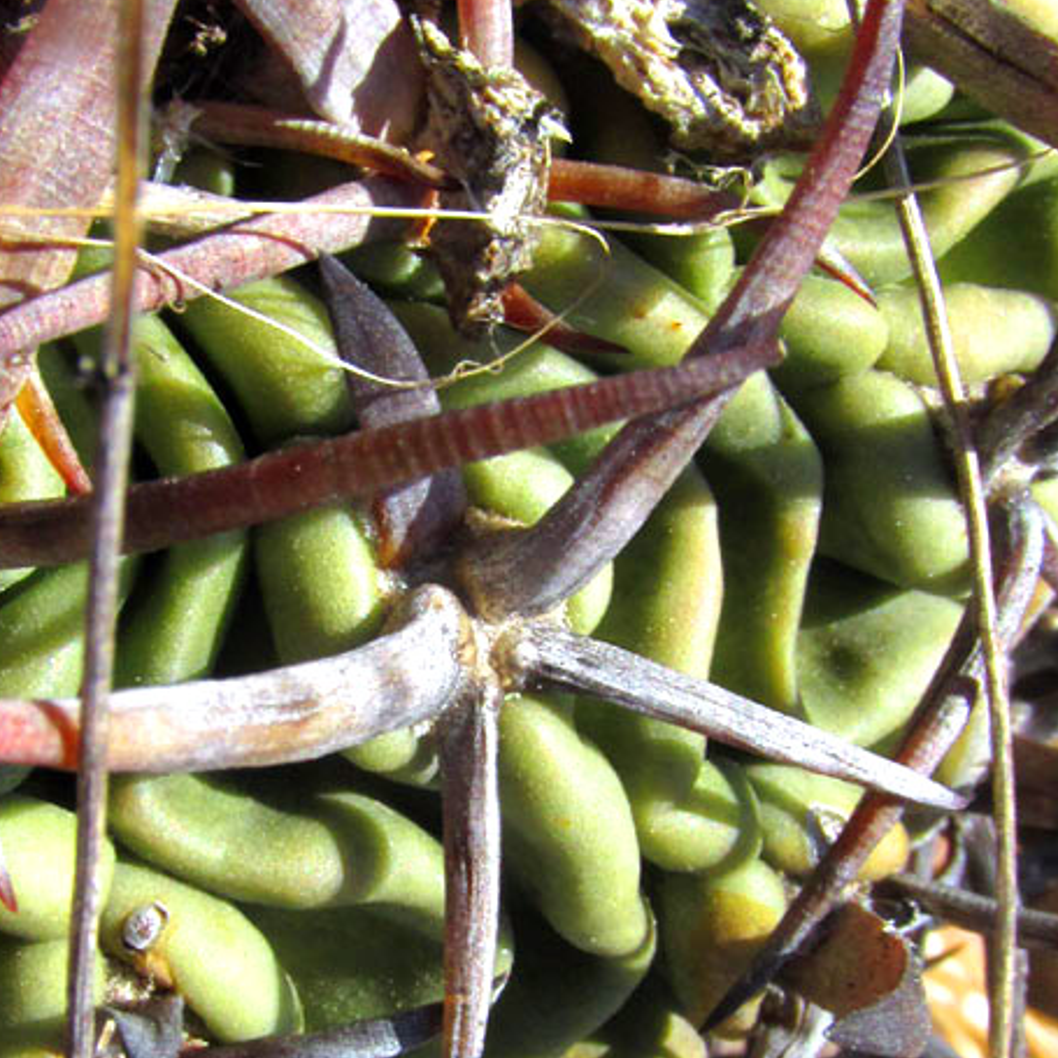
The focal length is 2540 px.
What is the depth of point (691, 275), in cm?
15.8
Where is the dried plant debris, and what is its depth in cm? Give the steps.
Position in the image: (484, 173)
Opposite edges: (475, 59), (494, 326)
Size in pixels = √((494 - 475)² + (326 - 59)²) = 268 px
Physical size ≈ 1.5 cm
Distance from the camera = focal length × physical size / size in pixels = 2540 × 1.5 / 268 = 14.2 cm
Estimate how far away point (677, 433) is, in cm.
13.5
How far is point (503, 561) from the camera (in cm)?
14.2
